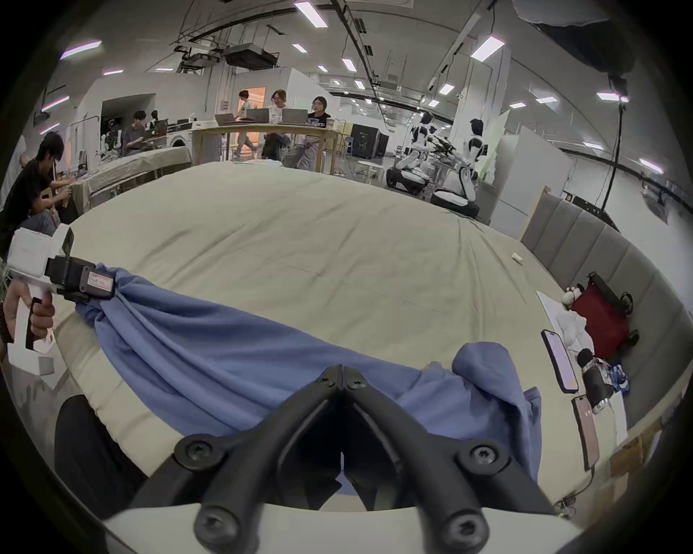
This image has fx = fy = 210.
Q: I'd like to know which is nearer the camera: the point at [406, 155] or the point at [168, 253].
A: The point at [168, 253].
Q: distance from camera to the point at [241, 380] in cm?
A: ~13.9cm.
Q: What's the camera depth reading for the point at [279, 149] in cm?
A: ~223.3cm.
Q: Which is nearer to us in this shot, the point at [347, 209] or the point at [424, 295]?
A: The point at [424, 295].
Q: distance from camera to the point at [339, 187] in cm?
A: ~79.9cm.
